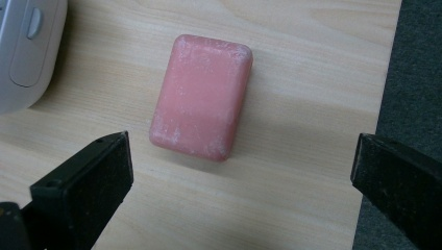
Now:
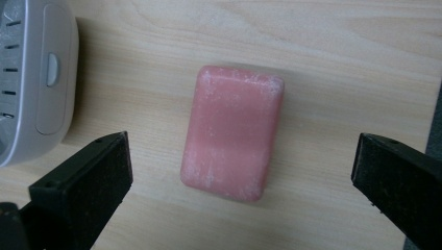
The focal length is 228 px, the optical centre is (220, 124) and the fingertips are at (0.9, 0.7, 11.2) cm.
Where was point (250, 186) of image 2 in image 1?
[214, 143]
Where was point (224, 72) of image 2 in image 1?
[198, 39]
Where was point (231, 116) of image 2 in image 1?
[201, 77]
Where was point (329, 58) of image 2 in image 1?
[295, 41]
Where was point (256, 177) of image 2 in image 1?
[221, 135]
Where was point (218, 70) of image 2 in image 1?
[193, 37]
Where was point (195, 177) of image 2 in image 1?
[163, 134]
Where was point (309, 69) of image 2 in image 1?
[276, 49]
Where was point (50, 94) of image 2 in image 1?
[29, 46]
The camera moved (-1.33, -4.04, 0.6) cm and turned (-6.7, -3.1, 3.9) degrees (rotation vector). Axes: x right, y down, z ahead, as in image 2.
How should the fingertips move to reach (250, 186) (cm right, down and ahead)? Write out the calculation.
Match in image 1: (214, 143)
Lens distortion: small
Without the rotation = (214, 143) rotated by (6.7, 3.1, -3.9) degrees = (227, 116)
Disparity in y = 116 - 186 = -70 px
Pixels from centre = 116 - 124 = -8 px
Depth = (focal length * move down - pixels from centre * move ahead) / disparity = (228 * (-4.04) - (-8) * 0.6) / (-70) = (-921.12 - (-4.8)) / (-70) = -916.32 / (-70) = 13.1 cm
Right of the camera = (x - centre x) * depth / focal length = (250 - 220) * 13.1 / 228 = 1.7 cm
Down from the camera = (y - centre y) * depth / focal length = (186 - 124) * 13.1 / 228 = 3.6 cm
Offset = (right, down, depth) - fingertips = (1.7, 3.6, 13.1) - (0.9, 0.7, 11.2) = (0.8, 2.9, 1.9) cm
Between the fingers? no
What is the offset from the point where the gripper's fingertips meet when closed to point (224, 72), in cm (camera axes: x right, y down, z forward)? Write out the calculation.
Match in image 1: (198, 39)
Lens distortion: small
Without the rotation = (198, 39) rotated by (6.7, 3.1, -3.9) degrees = (203, 9)
Disparity in y = 9 - 72 = -63 px
Pixels from centre = 9 - 124 = -115 px
Depth = (focal length * move down - pixels from centre * move ahead) / disparity = (228 * (-4.04) - (-115) * 0.6) / (-63) = (-921.12 - (-69)) / (-63) = -852.12 / (-63) = 13.5 cm
Right of the camera = (x - centre x) * depth / focal length = (224 - 220) * 13.5 / 228 = 0.2 cm
Down from the camera = (y - centre y) * depth / focal length = (72 - 124) * 13.5 / 228 = -3.1 cm
Offset = (right, down, depth) - fingertips = (0.2, -3.1, 13.5) - (0.9, 0.7, 11.2) = (-0.7, -3.8, 2.3) cm
Between the fingers? no
